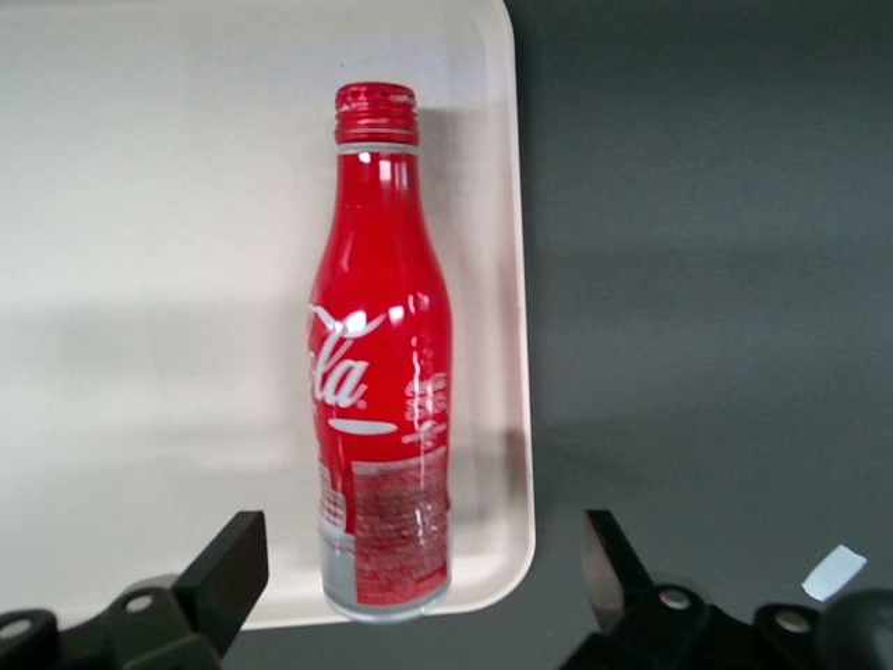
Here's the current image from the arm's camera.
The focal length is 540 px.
(1) Is the breadth of the coke bottle smaller than 10 centimetres? Reply YES or NO.
Solution: YES
(2) What's the length of the vector from the coke bottle seen at column 380, row 356 to the tray seen at column 169, row 278 in centimeters?
Solution: about 11 centimetres
(3) Tell me how long the coke bottle is, end to end. I need it in centimeters.
Solution: about 18 centimetres
(4) Tell me the distance between the camera and the tray. I need it in centimeters.
Solution: about 22 centimetres
